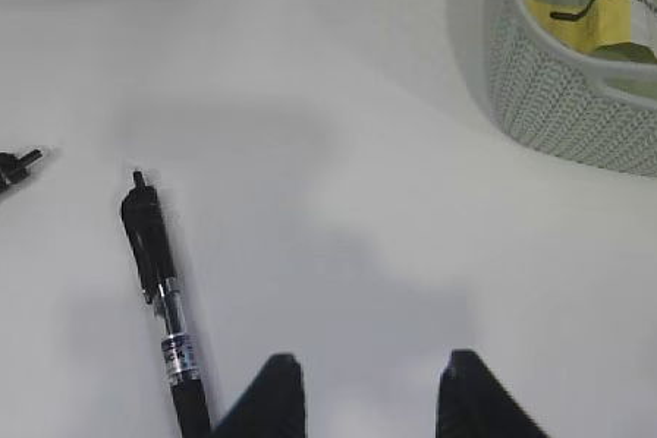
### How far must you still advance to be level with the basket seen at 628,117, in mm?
160 mm

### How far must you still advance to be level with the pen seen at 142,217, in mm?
176 mm

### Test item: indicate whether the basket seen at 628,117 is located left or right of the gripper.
right

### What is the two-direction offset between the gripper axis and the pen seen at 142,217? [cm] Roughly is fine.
9 cm to the left; 5 cm down

